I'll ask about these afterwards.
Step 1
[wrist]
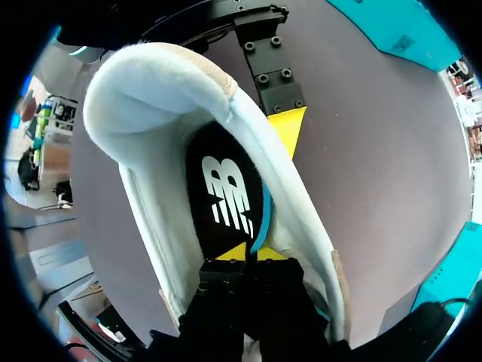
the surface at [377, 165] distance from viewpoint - 4.9 in
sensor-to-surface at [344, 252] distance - 5.1 in
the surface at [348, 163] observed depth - 5.0 in
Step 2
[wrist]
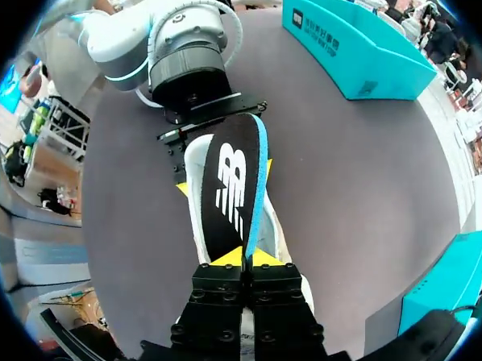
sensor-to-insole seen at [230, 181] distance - 4.2 in
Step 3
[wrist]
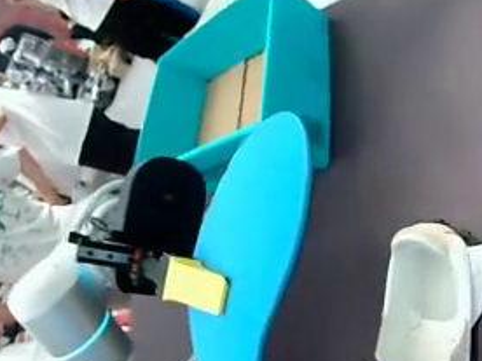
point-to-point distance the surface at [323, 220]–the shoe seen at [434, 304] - 8.4 in
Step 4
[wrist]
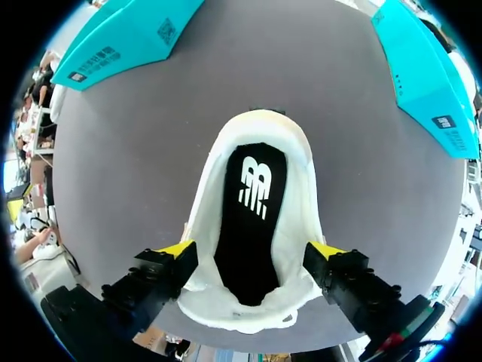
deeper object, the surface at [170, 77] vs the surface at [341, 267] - The surface at [170, 77]
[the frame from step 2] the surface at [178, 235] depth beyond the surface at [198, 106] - 2.6 in
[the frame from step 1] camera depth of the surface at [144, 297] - 6.2 in
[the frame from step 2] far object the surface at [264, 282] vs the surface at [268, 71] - The surface at [268, 71]
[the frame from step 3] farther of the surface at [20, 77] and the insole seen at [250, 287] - The surface at [20, 77]
